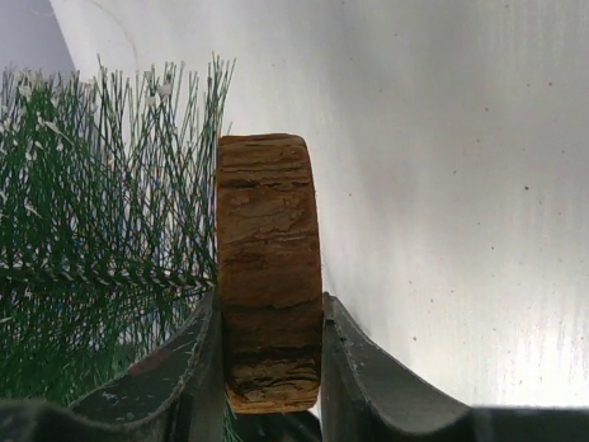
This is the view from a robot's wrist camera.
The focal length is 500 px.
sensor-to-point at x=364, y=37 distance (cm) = 18.6
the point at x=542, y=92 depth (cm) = 14.0
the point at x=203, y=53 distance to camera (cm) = 29.3
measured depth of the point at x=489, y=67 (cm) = 15.1
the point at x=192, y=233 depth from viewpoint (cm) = 16.7
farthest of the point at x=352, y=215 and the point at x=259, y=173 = point at x=352, y=215
